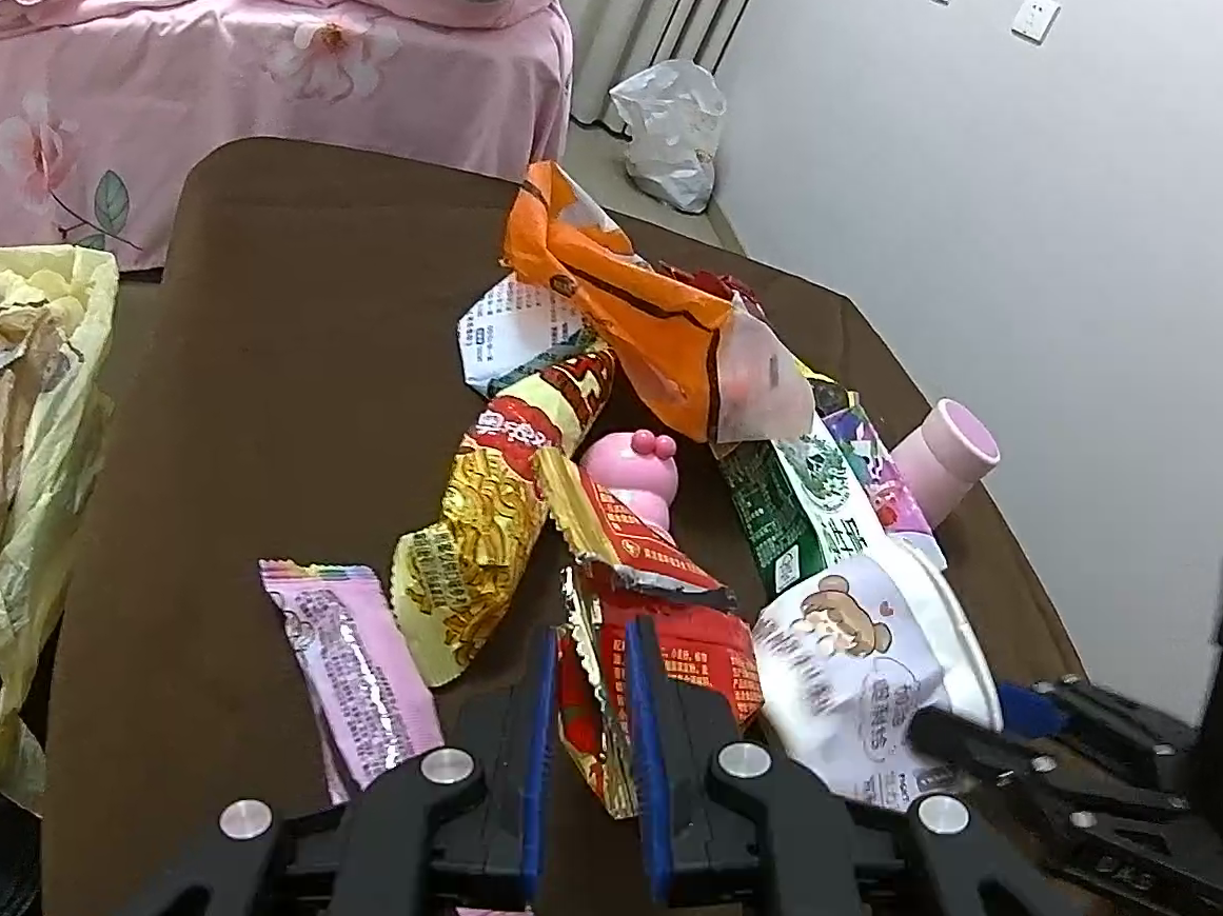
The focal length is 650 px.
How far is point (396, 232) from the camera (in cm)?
32.0
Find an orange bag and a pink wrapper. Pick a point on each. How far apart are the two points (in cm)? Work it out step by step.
Orange bag: pixel (699, 358), depth ≈ 23.3 cm
Pink wrapper: pixel (378, 715), depth ≈ 14.2 cm
Offset in the image plane ≈ 13.7 cm
Depth offset = 23.3 − 14.2 = 9.1 cm
Total distance = √(offset in the image plane² + depth offset²) = √(13.7² + 9.1²) = 16.4 cm
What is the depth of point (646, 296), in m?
0.230
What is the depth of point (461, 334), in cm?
27.2
